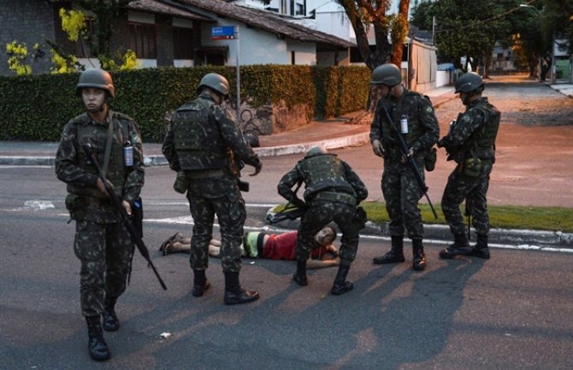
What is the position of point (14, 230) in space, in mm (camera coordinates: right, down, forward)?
(-3409, 569, 7633)

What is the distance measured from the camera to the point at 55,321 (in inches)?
185

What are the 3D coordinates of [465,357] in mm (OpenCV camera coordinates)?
(1178, 1136, 3996)

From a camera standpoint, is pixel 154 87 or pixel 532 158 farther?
pixel 154 87

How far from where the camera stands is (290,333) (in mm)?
4426

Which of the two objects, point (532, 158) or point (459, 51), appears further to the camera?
point (459, 51)

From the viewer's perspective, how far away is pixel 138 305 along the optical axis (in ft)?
16.5

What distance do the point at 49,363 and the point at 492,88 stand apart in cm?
4875

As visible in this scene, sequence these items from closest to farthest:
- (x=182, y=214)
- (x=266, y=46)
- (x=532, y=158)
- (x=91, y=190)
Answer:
(x=91, y=190) < (x=182, y=214) < (x=532, y=158) < (x=266, y=46)

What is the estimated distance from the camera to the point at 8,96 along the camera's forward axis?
59.1 ft

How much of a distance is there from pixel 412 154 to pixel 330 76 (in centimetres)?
1780

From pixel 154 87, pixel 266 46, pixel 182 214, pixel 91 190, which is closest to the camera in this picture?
pixel 91 190

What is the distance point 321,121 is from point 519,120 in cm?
712

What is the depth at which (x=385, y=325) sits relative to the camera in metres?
4.57

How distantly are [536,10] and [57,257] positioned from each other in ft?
196

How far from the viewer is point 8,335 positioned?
4.44 meters

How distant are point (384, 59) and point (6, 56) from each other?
1333cm

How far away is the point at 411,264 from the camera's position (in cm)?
603

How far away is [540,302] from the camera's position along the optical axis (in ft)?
16.3

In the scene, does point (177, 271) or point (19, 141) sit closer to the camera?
point (177, 271)

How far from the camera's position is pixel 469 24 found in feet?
182

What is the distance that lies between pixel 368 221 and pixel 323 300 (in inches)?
93.1

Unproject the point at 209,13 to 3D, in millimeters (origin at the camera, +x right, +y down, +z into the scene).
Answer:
(-3199, -7184, 25406)
